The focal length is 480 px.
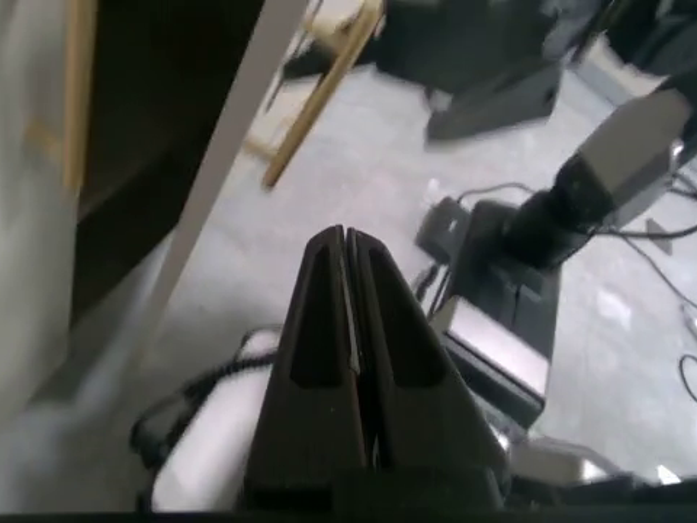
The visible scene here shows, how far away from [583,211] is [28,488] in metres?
0.766

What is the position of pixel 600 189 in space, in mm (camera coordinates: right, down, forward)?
(258, -74, 505)

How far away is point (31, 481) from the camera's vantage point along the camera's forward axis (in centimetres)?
59.0

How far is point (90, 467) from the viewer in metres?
0.636

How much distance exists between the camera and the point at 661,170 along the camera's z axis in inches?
18.62

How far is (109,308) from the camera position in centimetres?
76.6

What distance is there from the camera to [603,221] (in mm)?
515

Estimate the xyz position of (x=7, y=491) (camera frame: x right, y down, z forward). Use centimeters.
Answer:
(-44.6, 30.2, 57.1)

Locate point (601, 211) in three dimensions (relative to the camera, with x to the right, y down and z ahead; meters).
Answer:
(0.260, -0.051, 0.507)

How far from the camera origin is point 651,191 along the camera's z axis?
0.493m

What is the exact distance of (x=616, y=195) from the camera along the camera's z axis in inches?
19.49

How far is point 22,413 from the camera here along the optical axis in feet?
2.058

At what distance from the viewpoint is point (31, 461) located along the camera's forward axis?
23.67 inches
